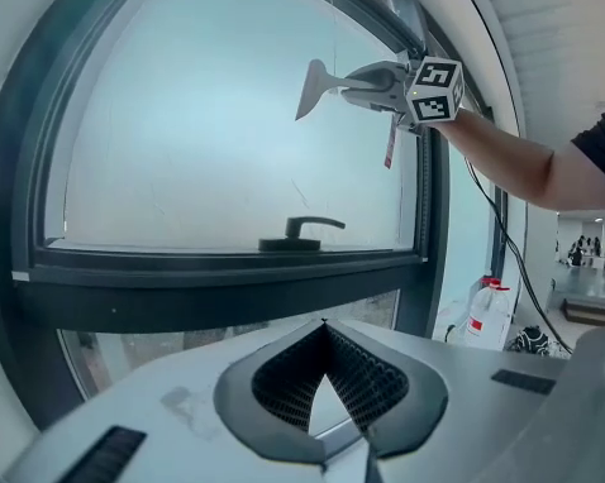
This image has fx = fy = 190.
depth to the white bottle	34.2 inches
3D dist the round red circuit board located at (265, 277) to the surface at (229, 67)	no round red circuit board in this image
